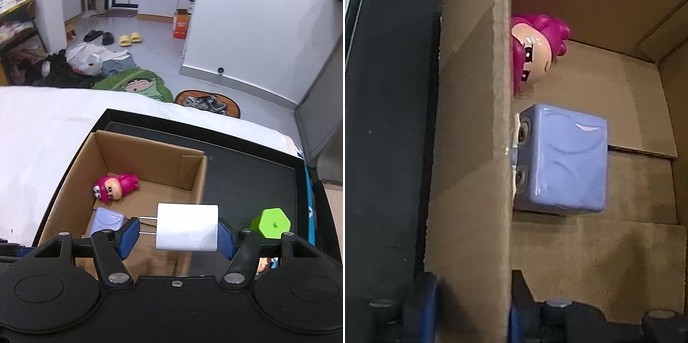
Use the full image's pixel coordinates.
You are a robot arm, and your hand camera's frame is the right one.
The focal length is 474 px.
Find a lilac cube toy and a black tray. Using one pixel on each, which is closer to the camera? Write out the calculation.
Lilac cube toy: pixel (563, 160), depth ≈ 19.6 cm
Black tray: pixel (350, 141), depth ≈ 21.6 cm
Compare the depths: 19.6 < 21.6
Answer: lilac cube toy
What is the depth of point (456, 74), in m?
0.173
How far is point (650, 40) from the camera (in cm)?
26.7
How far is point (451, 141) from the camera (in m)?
0.168
